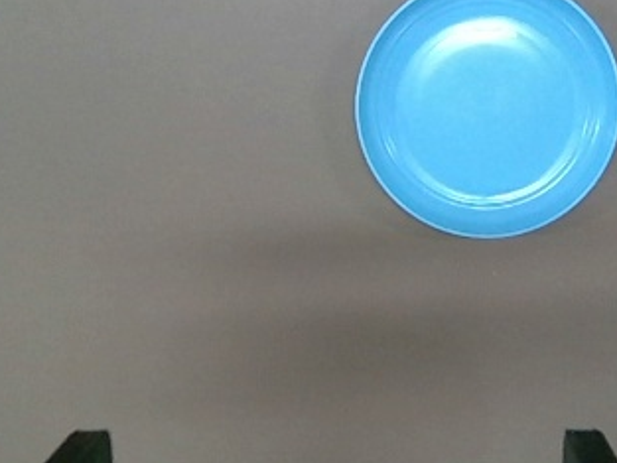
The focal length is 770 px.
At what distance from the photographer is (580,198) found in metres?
0.555

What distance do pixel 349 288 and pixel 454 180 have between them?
0.402ft

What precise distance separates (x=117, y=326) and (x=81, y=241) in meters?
0.076

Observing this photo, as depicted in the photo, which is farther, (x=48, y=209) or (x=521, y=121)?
(x=48, y=209)

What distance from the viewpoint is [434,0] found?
0.544 meters

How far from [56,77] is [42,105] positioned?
2.5cm

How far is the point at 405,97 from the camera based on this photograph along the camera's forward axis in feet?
1.874

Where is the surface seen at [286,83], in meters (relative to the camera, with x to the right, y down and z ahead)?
(-0.016, -0.115, 0.590)

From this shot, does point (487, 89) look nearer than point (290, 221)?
Yes

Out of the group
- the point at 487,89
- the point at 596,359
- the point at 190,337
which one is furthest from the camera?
the point at 190,337

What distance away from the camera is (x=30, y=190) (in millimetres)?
640

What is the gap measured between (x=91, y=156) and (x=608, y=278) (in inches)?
16.63

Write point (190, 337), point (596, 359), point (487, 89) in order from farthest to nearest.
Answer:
point (190, 337) > point (596, 359) > point (487, 89)

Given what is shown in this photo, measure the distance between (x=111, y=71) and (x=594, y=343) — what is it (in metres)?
0.440

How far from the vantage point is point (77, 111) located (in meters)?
0.619

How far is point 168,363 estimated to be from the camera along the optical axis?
660mm

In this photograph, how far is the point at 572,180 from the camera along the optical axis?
560mm

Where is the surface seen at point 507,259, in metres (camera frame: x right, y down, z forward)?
(0.158, 0.022, 0.598)

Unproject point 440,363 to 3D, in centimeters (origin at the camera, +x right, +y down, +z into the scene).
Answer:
(10.8, 10.7, 62.7)

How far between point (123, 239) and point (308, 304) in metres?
0.159

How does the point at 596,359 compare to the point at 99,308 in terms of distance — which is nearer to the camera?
the point at 596,359

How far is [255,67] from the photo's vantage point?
59.0cm

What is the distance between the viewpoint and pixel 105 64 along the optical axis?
0.606 meters
